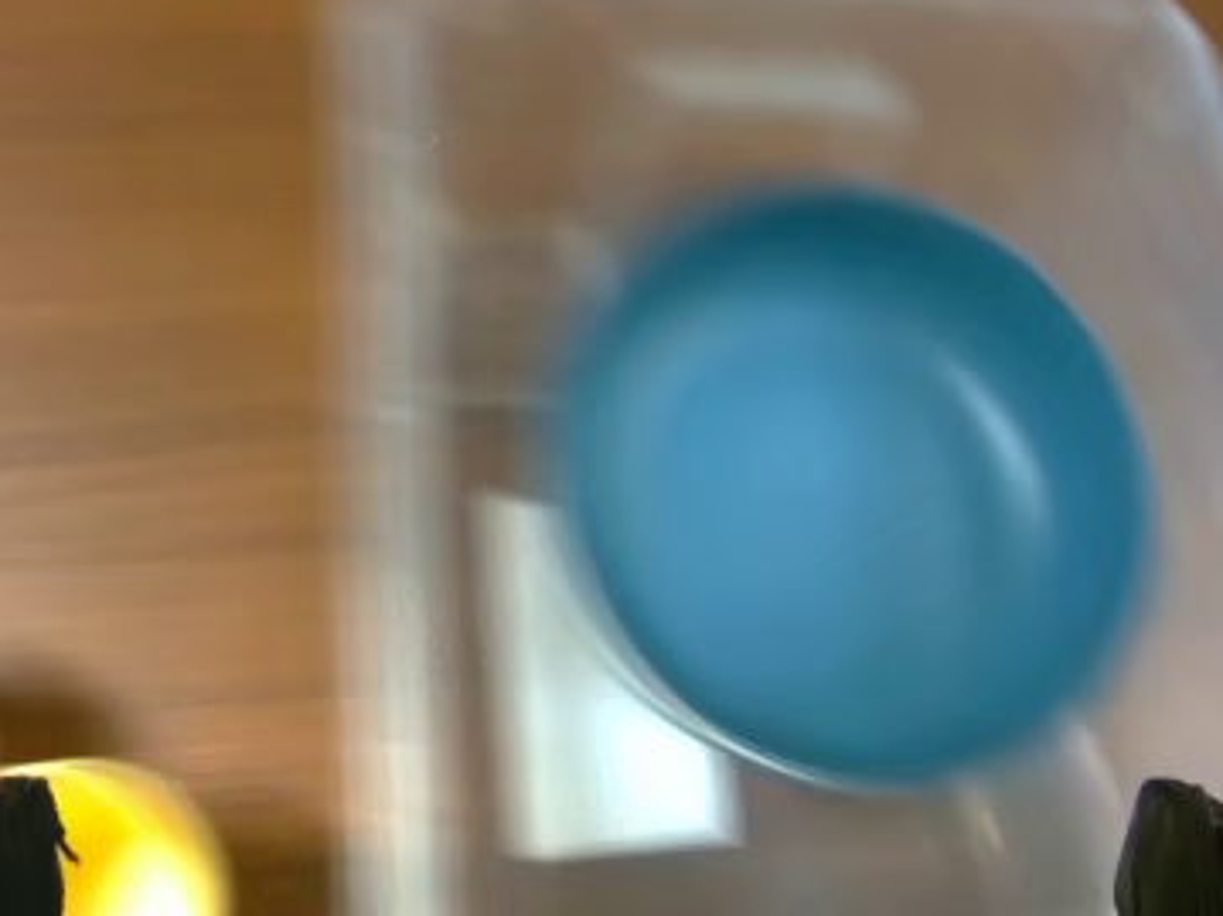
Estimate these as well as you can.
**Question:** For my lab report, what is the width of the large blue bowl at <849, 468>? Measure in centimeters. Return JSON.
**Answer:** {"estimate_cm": 19.2}

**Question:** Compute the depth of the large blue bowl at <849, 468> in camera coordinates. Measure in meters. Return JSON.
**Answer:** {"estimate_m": 0.399}

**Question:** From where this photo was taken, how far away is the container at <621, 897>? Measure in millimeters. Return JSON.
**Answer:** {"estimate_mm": 356}

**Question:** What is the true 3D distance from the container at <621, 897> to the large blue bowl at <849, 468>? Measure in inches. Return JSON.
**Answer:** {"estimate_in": 6.5}

